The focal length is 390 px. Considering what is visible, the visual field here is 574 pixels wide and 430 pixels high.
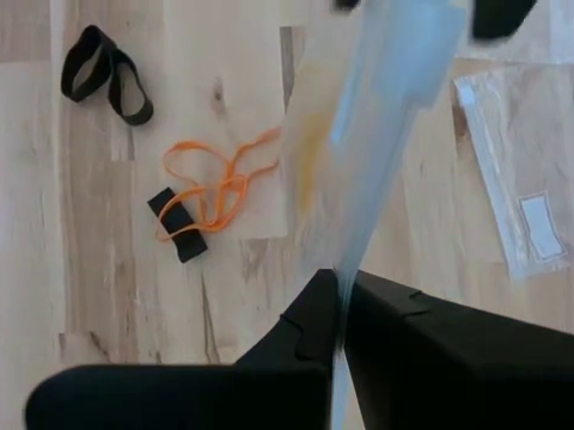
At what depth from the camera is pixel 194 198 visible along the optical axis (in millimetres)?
291

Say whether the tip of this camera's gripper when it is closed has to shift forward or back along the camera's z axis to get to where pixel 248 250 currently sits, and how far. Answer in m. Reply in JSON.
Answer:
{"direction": "forward", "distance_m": 0.180}

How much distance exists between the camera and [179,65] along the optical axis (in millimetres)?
299

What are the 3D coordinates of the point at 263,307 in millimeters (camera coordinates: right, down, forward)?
(-17, 68, 285)

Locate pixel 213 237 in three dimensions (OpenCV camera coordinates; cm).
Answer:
(-5.5, 1.7, 28.9)

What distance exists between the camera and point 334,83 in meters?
0.300

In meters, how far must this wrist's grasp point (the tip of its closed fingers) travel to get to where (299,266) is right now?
0.180

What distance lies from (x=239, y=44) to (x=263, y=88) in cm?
4.0

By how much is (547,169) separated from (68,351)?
15.22 inches

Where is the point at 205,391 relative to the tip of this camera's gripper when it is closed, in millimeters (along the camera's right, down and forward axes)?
(-21, -3, -74)

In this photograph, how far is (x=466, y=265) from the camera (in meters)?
0.289

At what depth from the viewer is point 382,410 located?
2.68 inches

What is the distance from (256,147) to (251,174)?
2.1cm

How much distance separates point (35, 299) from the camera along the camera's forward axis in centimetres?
28.4

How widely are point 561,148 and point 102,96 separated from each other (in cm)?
35.9

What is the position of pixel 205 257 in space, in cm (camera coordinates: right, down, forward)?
(-6.1, 3.2, 28.8)

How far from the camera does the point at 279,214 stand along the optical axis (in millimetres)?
291

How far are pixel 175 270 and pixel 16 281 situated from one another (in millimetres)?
116

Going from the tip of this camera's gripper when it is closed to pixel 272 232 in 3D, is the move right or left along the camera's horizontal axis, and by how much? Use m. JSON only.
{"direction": "left", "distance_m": 0.024}

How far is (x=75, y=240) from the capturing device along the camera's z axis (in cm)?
28.8

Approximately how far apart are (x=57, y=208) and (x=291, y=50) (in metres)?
0.213

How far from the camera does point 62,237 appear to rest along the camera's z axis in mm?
288
